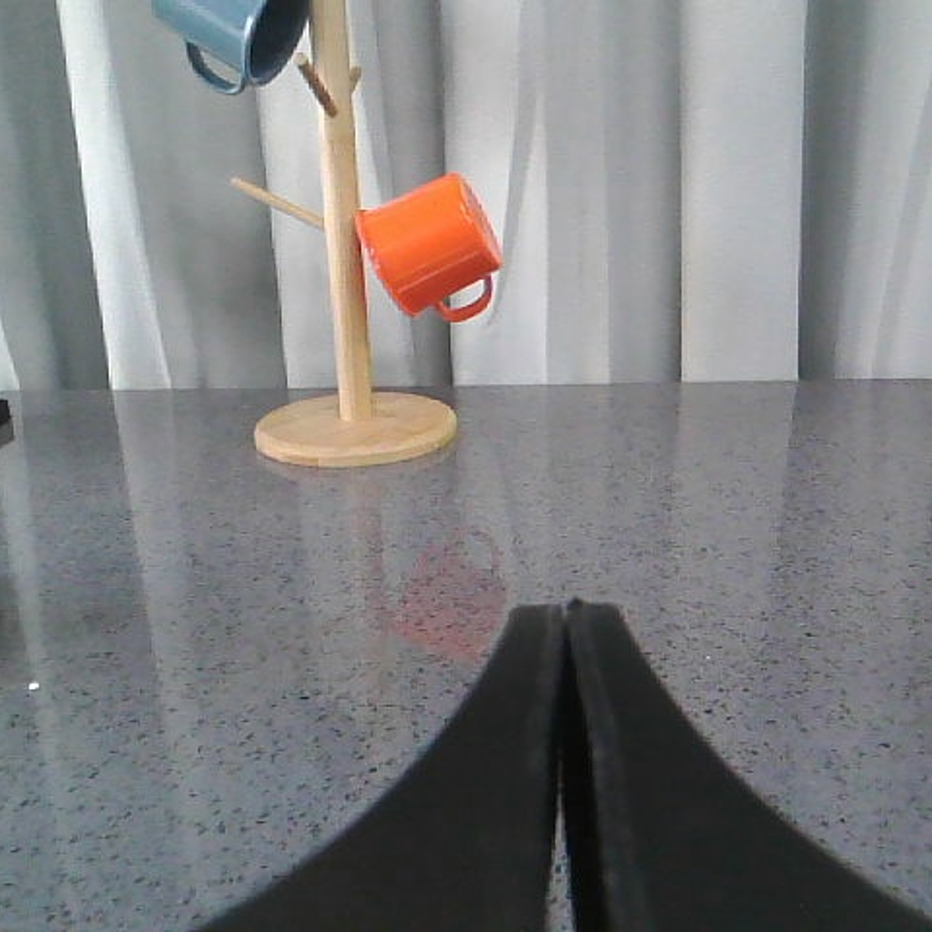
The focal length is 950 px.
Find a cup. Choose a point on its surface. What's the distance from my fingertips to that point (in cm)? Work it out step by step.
Where the fingertips would meet: pixel (585, 706), depth ~ 11.7 cm
Cup: pixel (432, 243), depth ~ 57.9 cm
Forward = object depth - fingertip depth = 57.9 - 11.7 = 46.2 cm
Right of the fingertips ~ -8.1 cm
Down from the fingertips ~ -15.3 cm
Total distance = sqrt(forward**2 + right**2 + down**2) = sqrt(46.2**2 + (-8.1)**2 + (-15.3)**2) = 49.3 cm
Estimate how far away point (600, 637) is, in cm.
10.1
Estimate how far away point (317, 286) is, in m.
0.75
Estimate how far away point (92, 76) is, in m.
0.68
